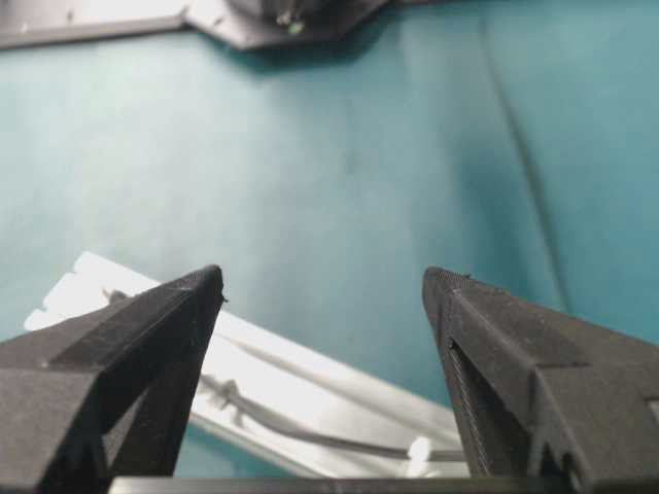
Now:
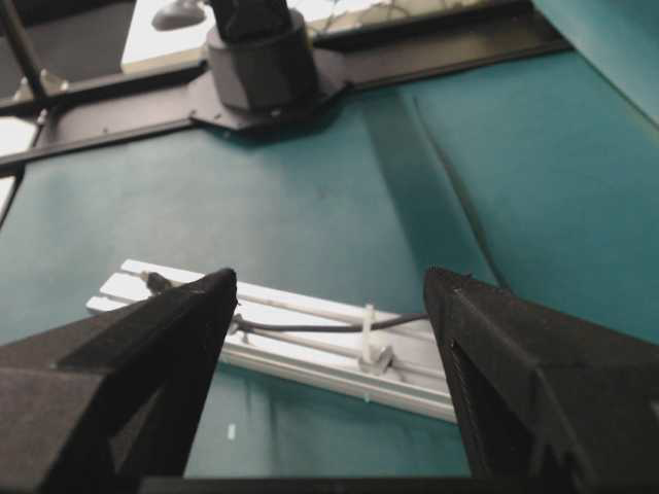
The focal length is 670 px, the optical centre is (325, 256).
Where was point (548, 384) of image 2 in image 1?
on the gripper
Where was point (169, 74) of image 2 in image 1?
out of view
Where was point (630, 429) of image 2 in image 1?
on the gripper
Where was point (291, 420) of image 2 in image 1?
out of view
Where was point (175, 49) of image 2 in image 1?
out of view
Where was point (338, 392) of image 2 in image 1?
out of view
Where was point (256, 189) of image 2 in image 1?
[263, 146]
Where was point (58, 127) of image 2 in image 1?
[9, 3]
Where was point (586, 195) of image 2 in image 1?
out of view
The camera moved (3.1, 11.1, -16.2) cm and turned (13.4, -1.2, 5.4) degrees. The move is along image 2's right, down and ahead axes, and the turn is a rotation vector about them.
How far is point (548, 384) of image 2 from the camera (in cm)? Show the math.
In image 1: it moves with the camera, so can't triangulate
Depth ~ 8.1 cm
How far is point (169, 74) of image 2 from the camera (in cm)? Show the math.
In image 1: out of view, so can't triangulate
Depth ~ 94.4 cm
